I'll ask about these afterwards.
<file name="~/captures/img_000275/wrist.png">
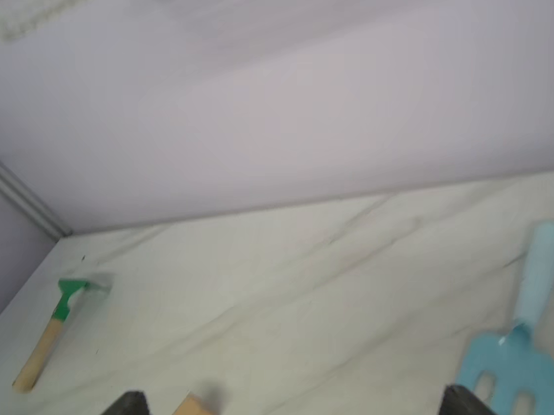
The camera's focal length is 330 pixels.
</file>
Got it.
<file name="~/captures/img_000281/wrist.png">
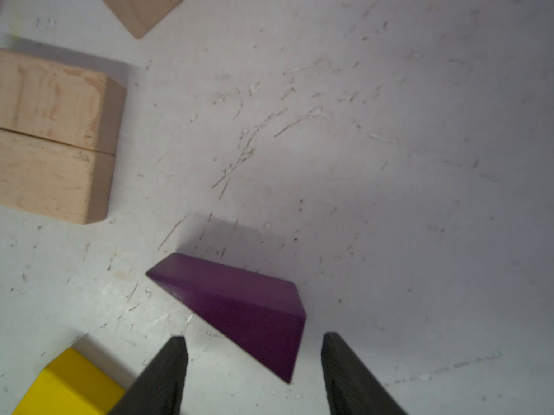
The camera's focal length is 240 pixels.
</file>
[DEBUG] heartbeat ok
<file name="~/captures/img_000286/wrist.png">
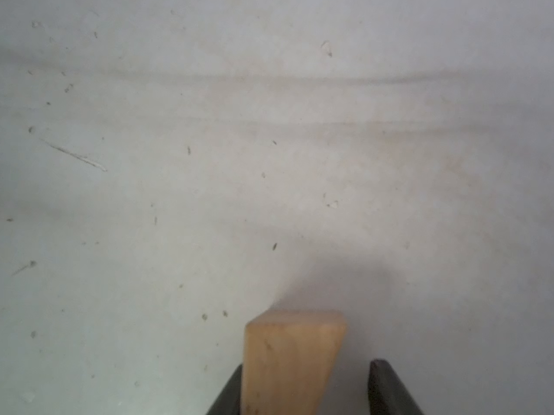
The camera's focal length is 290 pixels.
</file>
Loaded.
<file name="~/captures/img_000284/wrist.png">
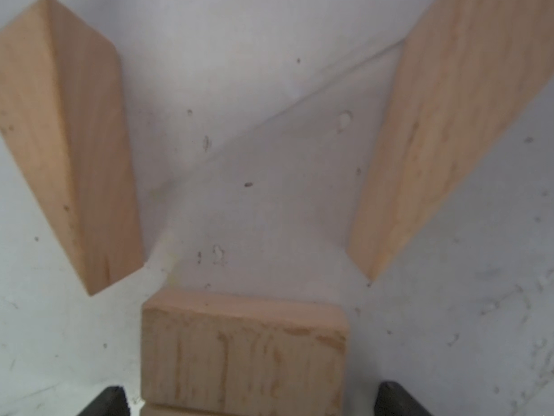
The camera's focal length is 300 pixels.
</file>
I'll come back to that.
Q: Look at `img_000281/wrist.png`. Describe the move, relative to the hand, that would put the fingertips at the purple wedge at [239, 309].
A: left 0.5 centimeters; up 2.1 centimeters; back 0.1 centimeters
